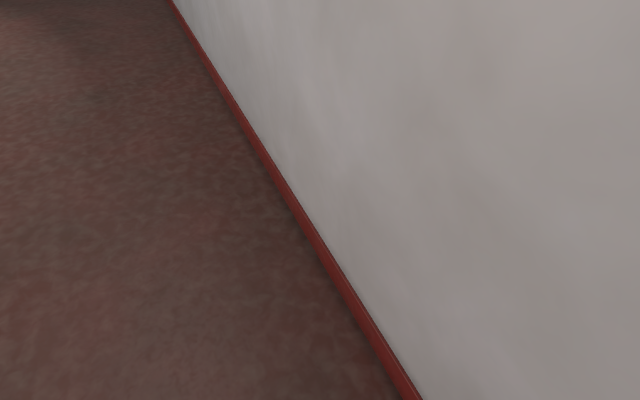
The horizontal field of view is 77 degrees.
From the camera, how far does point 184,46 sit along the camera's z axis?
2.659 m

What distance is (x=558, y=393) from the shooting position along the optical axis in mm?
577

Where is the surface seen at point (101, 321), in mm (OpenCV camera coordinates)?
(-645, 358, 1196)

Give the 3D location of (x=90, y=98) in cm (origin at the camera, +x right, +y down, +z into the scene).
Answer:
(-120.6, -53.3, 212.9)

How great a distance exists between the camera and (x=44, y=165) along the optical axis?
1.712m

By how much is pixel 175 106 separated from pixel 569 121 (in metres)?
1.984

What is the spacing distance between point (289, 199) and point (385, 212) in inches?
27.26

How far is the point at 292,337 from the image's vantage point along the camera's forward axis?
118.1cm

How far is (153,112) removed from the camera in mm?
2052

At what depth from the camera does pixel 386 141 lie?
0.817 m

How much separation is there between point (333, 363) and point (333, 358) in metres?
0.014

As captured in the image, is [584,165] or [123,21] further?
[123,21]

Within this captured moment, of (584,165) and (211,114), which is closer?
(584,165)

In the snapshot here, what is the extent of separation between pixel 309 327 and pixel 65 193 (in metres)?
1.118

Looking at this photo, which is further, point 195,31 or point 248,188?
point 195,31

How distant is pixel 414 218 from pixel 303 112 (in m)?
0.547

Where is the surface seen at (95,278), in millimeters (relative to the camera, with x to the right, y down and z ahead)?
(-723, 253, 1306)

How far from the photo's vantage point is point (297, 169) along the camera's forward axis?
1393mm

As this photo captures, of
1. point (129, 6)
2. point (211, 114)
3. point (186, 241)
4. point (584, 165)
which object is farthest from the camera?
point (129, 6)

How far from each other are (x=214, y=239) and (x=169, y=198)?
29.9 centimetres

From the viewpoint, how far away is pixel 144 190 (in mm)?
1621

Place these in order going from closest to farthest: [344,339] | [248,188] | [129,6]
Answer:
[344,339], [248,188], [129,6]

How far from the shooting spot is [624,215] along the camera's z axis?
16.76 inches
